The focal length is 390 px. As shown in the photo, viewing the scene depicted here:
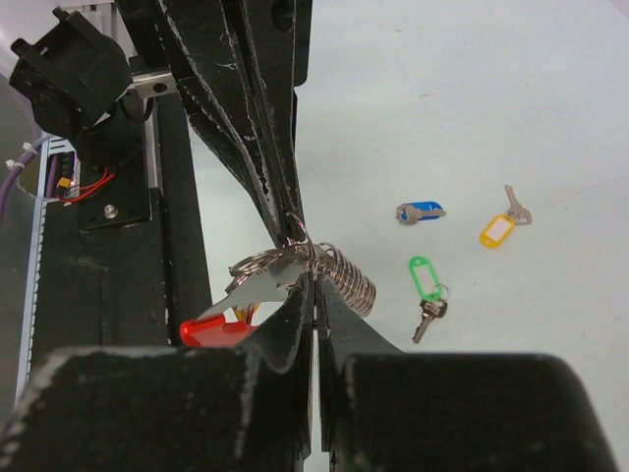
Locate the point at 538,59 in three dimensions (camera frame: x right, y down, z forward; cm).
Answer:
(31.7, -25.9, 55.0)

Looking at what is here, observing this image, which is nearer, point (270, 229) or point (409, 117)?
point (270, 229)

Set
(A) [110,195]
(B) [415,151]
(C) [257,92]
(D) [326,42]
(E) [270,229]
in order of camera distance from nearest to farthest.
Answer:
(C) [257,92], (E) [270,229], (A) [110,195], (B) [415,151], (D) [326,42]

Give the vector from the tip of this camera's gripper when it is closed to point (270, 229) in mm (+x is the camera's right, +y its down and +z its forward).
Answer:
(-18, -20, 6)

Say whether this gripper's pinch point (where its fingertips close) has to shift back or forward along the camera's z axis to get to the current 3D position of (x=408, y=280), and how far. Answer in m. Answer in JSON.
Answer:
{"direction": "forward", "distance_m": 0.233}

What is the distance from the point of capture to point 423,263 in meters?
0.391

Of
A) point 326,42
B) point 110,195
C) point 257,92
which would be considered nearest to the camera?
point 257,92

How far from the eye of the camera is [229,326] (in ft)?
0.645

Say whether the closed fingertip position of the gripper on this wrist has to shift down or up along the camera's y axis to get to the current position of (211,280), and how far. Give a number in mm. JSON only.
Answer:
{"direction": "down", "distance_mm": 25}

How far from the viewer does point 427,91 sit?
0.511m

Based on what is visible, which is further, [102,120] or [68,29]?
[102,120]

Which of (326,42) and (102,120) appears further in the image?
(326,42)

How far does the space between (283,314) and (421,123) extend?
1.442 ft

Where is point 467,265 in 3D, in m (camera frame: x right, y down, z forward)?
(0.152, 0.028, 0.392)

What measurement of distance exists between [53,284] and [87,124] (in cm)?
15.7

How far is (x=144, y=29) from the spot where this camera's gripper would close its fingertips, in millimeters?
121

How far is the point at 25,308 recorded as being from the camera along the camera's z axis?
35.7 centimetres

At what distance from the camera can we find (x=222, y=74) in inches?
4.98

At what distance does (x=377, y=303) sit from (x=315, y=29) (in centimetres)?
42.9

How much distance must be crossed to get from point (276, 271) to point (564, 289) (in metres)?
0.346

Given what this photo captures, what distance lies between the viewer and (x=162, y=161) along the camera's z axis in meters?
0.453

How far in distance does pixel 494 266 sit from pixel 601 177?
7.66 inches

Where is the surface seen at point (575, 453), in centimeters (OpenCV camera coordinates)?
(2.0, 1.6, 2.9)

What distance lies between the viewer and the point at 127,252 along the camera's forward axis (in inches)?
15.19

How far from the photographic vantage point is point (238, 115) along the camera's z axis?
0.433ft

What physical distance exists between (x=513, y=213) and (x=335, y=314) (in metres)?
0.387

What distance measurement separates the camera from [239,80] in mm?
129
